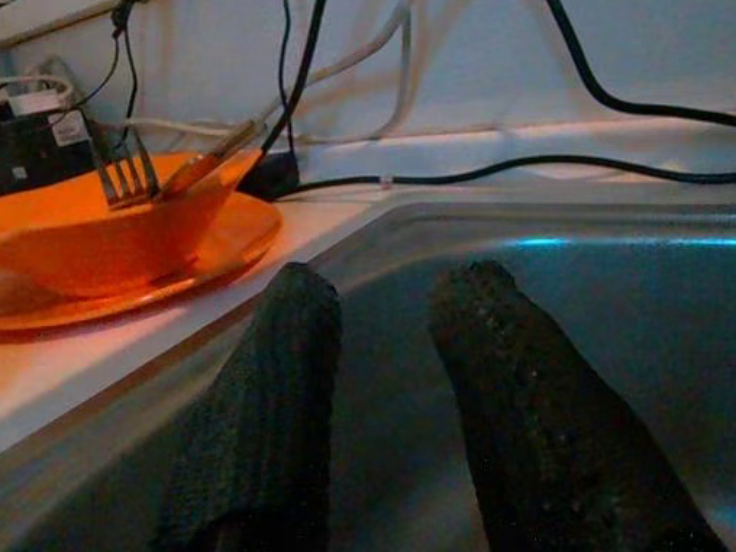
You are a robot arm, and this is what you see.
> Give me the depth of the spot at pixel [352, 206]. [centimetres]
43.7 centimetres
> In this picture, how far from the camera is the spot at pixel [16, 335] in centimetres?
32.1 centimetres
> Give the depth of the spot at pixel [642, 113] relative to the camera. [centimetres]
30.4 centimetres
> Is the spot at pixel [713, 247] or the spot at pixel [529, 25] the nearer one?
the spot at pixel [713, 247]
